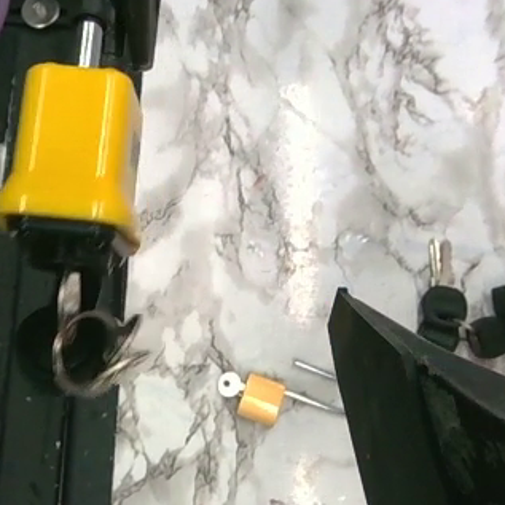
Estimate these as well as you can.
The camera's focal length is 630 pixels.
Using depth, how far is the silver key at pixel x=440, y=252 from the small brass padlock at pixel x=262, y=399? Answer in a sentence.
The 3D distance between the silver key at pixel x=440, y=252 and the small brass padlock at pixel x=262, y=399 comes to 163 millimetres.
